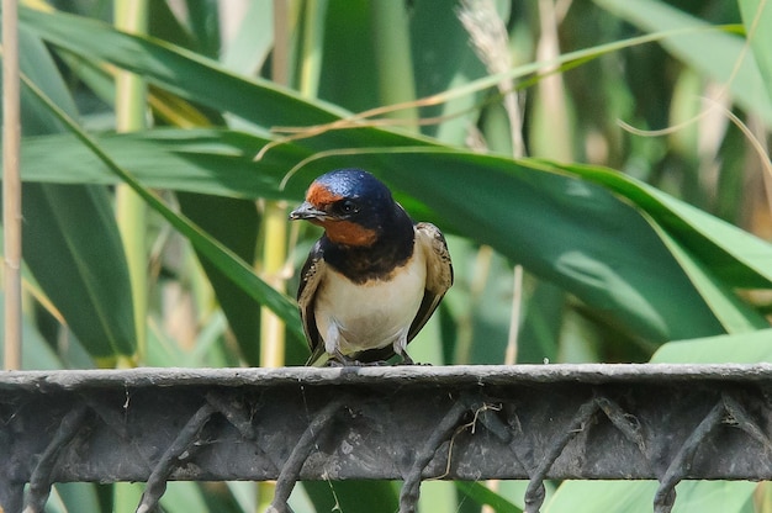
Input: the barn swallow, width
I need it in inches. Round it.
Output: 3 in
Input: What's the camera depth reading for the long narrow leaf located at (188, 229)?
A) 14 in
B) 60 in
C) 7 in
D) 29 in
Output: D
Input: Report the depth value at the green leaf located at (74, 232).
A) 31 in
B) 16 in
Output: A
Input: teleop here, will the green leaf located at (74, 232) fit between the pads at 0.8 in open?
A) No
B) Yes
Output: A
Input: Compute the depth of the barn swallow in camera coordinates.
A) 55 in
B) 93 in
C) 33 in
Output: C
